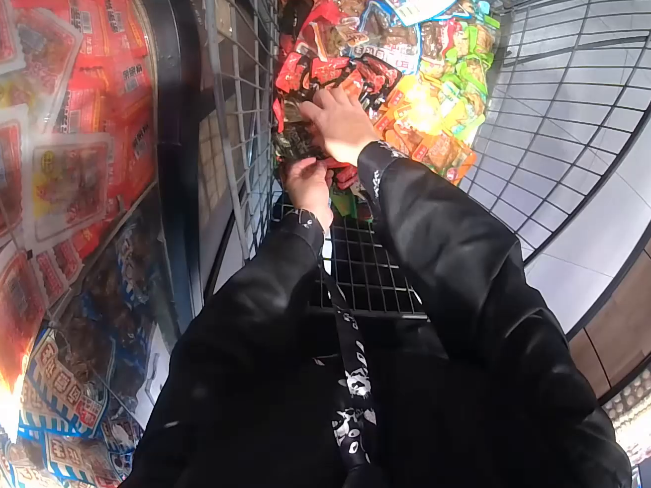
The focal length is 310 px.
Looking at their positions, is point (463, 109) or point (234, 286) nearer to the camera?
point (234, 286)

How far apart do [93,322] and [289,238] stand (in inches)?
9.30

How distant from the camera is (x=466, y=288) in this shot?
0.267m

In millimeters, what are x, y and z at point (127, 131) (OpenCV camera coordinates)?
(-158, -97, 201)

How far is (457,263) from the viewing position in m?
0.279

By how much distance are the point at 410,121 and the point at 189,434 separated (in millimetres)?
505

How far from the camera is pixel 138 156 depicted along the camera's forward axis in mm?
230

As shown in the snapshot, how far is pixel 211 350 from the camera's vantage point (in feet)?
0.860

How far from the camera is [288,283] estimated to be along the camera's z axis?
33.2cm

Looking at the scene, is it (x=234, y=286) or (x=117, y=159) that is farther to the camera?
(x=234, y=286)

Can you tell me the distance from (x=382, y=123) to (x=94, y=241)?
441mm

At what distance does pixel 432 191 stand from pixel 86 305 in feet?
1.125

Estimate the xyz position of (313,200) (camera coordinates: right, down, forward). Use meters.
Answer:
(-0.016, -0.058, 0.409)

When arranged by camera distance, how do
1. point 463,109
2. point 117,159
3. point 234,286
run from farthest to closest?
point 463,109 → point 234,286 → point 117,159

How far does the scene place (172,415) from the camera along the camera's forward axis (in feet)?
0.659

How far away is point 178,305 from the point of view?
39.7 cm

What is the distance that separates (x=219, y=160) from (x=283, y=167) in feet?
0.391

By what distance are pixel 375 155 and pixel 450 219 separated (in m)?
0.125

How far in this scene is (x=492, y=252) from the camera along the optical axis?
25.6 cm

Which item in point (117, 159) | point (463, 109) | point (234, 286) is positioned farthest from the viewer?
point (463, 109)

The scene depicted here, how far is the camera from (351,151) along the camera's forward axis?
15.01 inches

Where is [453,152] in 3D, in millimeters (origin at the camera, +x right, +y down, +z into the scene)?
(233, -167, 506)
